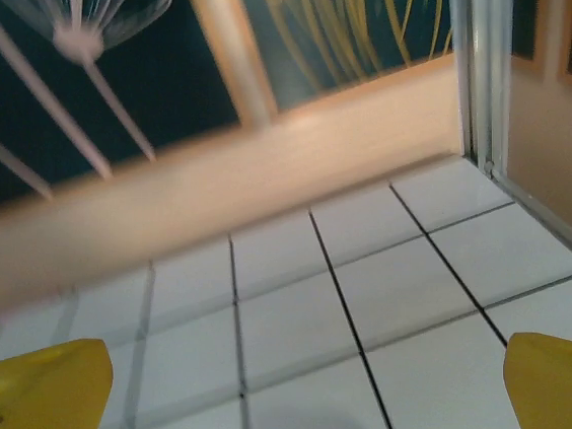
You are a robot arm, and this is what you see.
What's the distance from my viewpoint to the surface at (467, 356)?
~291 millimetres
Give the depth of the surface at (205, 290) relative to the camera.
~431 millimetres
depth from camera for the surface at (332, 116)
~462 millimetres
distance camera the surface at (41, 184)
~452 millimetres
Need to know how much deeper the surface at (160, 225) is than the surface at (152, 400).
~158 millimetres
